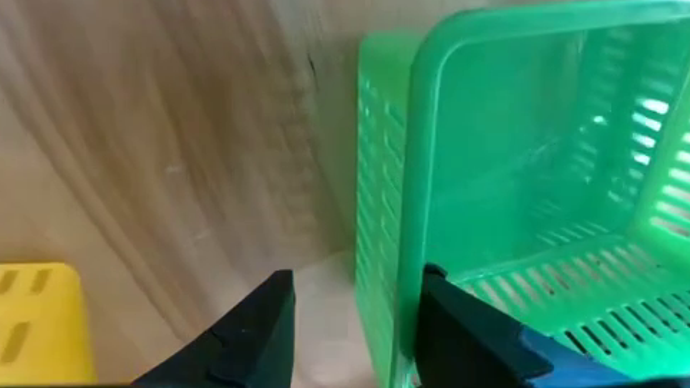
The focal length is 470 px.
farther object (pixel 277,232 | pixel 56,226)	pixel 277,232
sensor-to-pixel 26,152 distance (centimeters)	10.7
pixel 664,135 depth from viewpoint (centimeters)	17.7
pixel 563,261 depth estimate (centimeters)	18.5
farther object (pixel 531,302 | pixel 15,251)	pixel 531,302
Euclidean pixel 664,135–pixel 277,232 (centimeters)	14.5
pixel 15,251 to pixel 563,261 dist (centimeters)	18.5
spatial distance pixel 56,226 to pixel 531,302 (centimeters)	15.5
